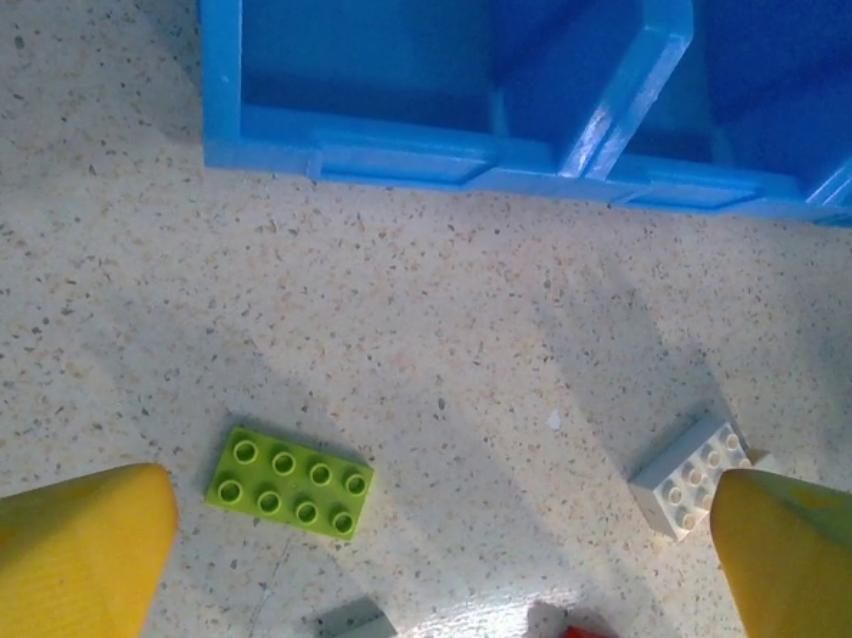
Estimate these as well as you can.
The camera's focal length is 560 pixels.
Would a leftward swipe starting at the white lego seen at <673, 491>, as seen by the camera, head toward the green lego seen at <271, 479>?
Yes.

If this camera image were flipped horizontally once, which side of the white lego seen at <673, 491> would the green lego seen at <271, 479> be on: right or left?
Right.

